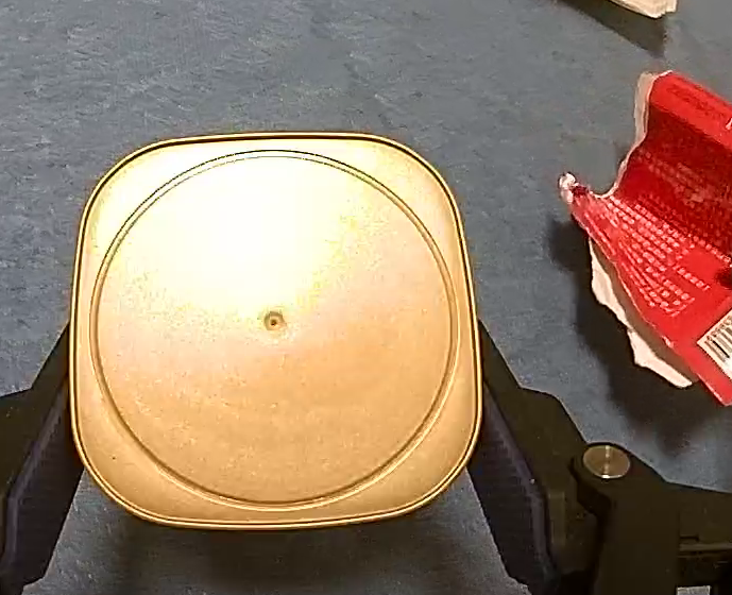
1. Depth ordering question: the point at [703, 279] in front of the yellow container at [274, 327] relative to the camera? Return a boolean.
false
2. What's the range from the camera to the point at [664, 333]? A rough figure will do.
Relative to the camera, the point at [664, 333] sits at a depth of 17 cm.
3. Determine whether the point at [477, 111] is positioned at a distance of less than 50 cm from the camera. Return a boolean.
true
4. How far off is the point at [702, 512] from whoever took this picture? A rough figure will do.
Along the camera's viewing axis, the point at [702, 512] is 8 cm out.
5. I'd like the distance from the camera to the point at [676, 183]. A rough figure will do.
In camera coordinates, the point at [676, 183] has a depth of 18 cm.
